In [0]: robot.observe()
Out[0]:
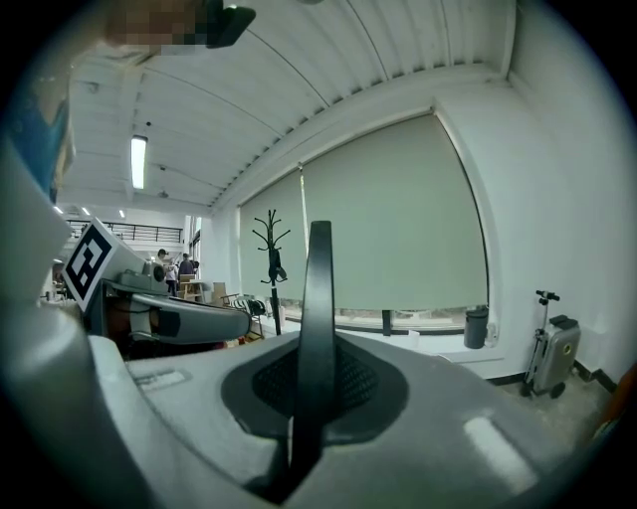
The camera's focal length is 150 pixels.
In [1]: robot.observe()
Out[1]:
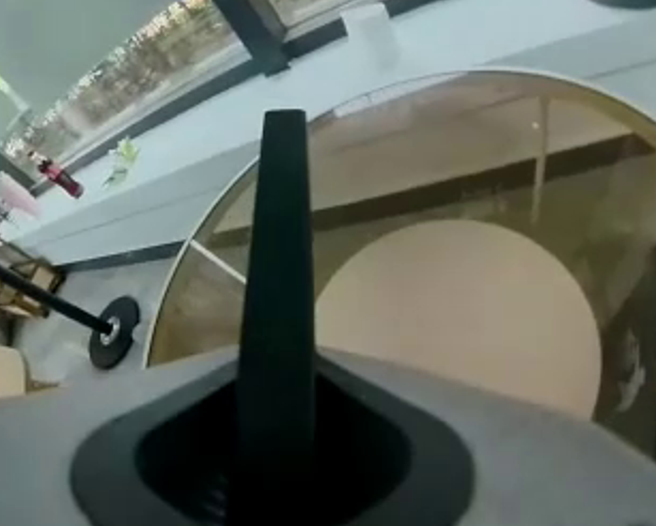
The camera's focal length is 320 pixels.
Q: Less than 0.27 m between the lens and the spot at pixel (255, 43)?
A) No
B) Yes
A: A) No
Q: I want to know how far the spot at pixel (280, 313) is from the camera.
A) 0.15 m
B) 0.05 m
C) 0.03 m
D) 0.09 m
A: D) 0.09 m
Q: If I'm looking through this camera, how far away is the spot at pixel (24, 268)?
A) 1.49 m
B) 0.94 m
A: A) 1.49 m
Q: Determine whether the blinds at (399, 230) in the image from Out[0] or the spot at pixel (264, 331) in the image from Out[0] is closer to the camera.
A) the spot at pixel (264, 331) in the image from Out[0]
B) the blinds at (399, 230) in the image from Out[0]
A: B) the blinds at (399, 230) in the image from Out[0]
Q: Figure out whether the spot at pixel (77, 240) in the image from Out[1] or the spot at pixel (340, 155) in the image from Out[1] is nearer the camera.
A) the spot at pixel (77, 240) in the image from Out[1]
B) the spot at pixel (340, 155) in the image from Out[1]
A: B) the spot at pixel (340, 155) in the image from Out[1]
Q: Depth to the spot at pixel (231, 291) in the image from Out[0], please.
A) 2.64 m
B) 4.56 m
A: A) 2.64 m
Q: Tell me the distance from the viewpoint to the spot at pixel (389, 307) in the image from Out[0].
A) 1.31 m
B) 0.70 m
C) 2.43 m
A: A) 1.31 m
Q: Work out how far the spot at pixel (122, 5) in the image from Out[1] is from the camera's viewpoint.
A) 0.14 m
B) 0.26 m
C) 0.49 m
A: C) 0.49 m
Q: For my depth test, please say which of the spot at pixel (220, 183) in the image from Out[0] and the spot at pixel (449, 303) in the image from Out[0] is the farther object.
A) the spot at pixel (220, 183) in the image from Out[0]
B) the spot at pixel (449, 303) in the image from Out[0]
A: A) the spot at pixel (220, 183) in the image from Out[0]
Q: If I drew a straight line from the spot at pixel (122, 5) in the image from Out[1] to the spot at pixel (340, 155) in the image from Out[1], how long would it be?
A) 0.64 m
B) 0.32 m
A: A) 0.64 m
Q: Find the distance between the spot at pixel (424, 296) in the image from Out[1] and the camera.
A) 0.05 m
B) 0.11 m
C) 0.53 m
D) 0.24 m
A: C) 0.53 m
